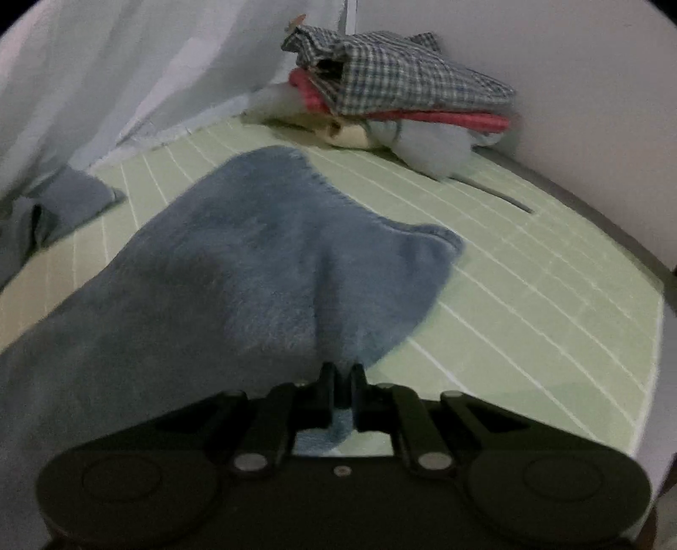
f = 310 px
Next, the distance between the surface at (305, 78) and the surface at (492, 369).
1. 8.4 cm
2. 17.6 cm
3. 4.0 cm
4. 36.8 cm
4
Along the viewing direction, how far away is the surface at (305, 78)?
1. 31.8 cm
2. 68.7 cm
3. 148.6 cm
1
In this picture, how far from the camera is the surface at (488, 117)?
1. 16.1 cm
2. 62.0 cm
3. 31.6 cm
3
